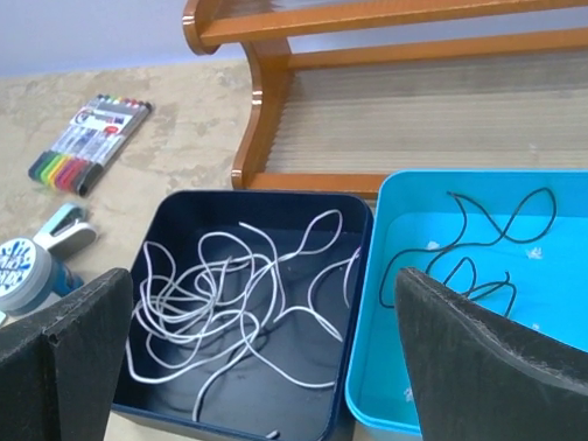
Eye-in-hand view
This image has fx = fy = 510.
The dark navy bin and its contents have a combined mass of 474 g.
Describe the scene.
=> Two open bins sit side by side in front of a brown wooden rack, a dark navy one with white cords and a bright blue one with dark cords. A pack of coloured markers and a round container with a white lid are on the left. Two dark gripper fingers reach in from the bottom of the view.
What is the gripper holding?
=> The gripper isn't holding anything.
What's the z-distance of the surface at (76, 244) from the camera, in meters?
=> roughly 0.50 metres
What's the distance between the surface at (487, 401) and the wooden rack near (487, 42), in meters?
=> roughly 0.47 metres
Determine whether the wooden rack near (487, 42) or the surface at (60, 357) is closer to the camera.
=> the surface at (60, 357)
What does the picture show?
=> A gripper is positioned over a dark bin of white cords and a blue bin of dark cords, next to a wooden rack.
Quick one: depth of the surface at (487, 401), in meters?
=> roughly 0.09 metres
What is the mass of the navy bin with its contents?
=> The navy bin and its contents have a mass of 474 g.
